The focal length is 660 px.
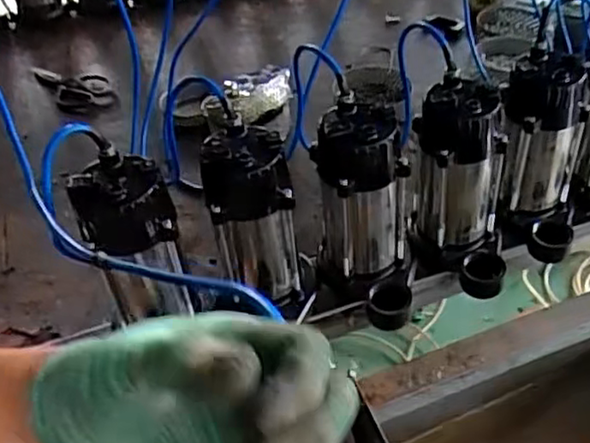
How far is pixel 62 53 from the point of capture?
4.540 ft

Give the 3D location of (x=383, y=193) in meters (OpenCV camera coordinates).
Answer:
(0.098, -0.031, 0.724)

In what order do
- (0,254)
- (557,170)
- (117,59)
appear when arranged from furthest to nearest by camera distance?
(117,59)
(0,254)
(557,170)

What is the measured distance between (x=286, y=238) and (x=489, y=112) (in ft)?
0.872

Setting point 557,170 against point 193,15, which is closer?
point 557,170

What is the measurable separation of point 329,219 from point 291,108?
13.41 inches

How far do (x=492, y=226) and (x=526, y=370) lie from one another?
18.6 cm

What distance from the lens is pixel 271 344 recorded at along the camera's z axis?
0.294m

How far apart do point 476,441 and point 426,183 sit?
1.067ft

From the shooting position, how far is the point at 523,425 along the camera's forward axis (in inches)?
31.89

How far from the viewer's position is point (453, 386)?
0.739 m

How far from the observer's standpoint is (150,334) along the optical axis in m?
0.292

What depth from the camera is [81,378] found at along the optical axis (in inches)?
11.67

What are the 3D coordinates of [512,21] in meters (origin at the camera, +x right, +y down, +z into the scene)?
(0.466, -0.429, 1.369)

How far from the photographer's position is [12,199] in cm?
115.8

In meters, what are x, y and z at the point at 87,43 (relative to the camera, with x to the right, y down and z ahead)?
(-0.410, -0.358, 1.371)

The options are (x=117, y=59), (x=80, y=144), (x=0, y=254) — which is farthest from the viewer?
(x=117, y=59)

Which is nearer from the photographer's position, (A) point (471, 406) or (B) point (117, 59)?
(A) point (471, 406)

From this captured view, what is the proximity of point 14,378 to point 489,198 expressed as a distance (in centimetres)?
63.0

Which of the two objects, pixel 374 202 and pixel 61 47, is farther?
pixel 61 47

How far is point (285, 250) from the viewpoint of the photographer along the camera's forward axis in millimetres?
768

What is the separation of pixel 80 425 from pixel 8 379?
66 mm

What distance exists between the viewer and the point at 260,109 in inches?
41.77
